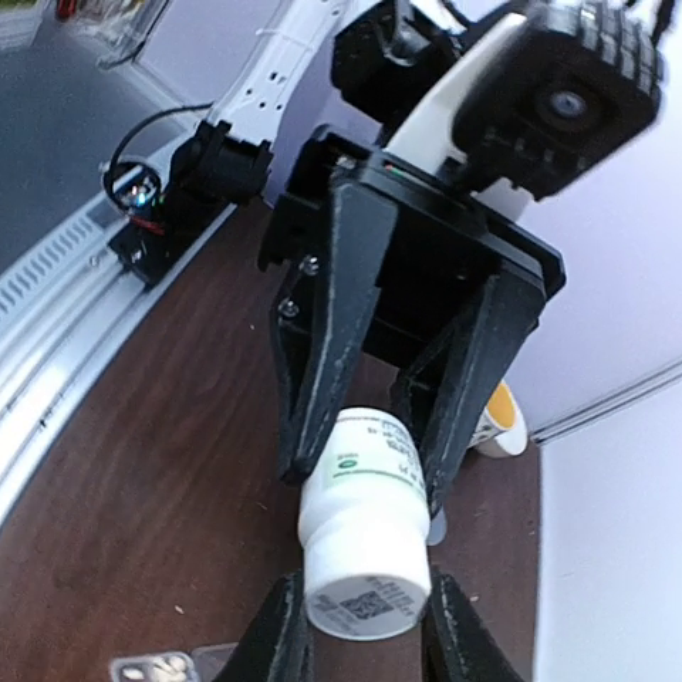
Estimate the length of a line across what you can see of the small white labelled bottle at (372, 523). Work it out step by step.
True size ≈ 2.7 cm
Endpoints: (298, 525), (428, 522)
Apparent size = √((428 - 298)² + (525 - 522)²) = 130 px
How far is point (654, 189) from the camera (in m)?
0.575
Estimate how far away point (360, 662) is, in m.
0.406
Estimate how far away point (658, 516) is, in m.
0.625
